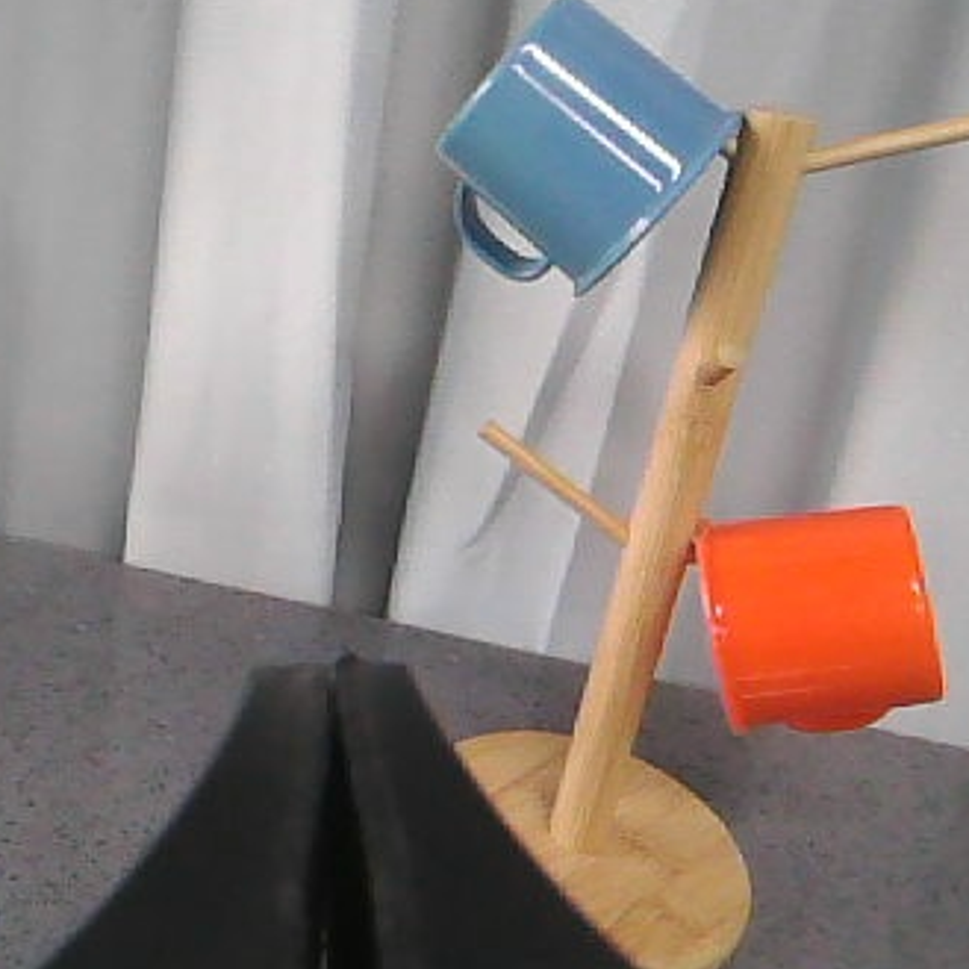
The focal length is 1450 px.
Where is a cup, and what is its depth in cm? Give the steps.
Location: (581, 136)
Edges: (483, 82), (652, 223)
Span in pixels = √((652 − 483)² + (223 − 82)²) = 220 px
True span ≈ 6.6 cm
Distance = focal length × true span ÷ span in pixels = 1450 × 6.6 ÷ 220 = 43.5 cm
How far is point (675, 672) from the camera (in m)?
0.694
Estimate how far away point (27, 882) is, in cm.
50.6
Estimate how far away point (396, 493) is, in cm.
70.3
